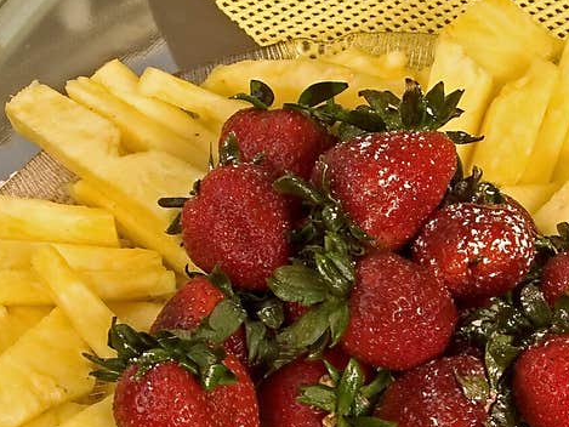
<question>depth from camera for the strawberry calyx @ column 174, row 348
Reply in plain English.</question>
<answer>I'd estimate 0.525 metres.</answer>
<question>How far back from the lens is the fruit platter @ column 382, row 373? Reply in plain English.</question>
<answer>It's about 0.555 metres away.</answer>
